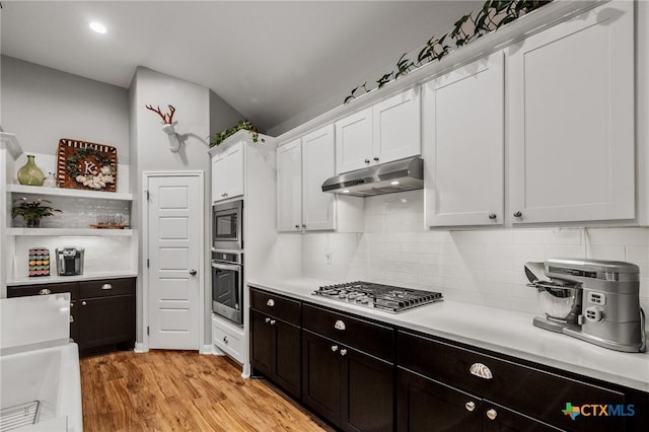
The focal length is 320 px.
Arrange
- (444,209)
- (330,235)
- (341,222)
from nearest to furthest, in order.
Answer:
(444,209) → (341,222) → (330,235)

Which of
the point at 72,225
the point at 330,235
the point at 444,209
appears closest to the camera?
the point at 444,209

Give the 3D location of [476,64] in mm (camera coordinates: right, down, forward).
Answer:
(854, -854, 1812)

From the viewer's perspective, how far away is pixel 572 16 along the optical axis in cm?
145

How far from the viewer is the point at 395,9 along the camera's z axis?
2.43m

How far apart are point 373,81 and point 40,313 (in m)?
3.01

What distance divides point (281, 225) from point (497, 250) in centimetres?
208

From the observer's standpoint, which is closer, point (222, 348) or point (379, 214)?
point (379, 214)

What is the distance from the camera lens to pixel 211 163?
411 cm

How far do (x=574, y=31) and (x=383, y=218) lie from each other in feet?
5.62

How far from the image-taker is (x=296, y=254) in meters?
3.68

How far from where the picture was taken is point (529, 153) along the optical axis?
1.58m

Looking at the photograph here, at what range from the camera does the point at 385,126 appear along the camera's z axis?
2.32m

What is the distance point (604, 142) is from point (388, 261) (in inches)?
66.5

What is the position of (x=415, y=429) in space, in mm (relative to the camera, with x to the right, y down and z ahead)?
(483, 1136, 1713)

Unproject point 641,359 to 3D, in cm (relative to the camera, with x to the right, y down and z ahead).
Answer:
(118, 54, 120)

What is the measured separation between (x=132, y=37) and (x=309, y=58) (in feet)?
6.26

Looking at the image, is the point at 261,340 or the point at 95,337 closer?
the point at 261,340

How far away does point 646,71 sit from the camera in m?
1.25

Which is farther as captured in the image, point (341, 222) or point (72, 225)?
point (72, 225)

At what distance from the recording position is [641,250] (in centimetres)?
153

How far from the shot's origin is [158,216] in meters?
3.96

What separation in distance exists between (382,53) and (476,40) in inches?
48.6
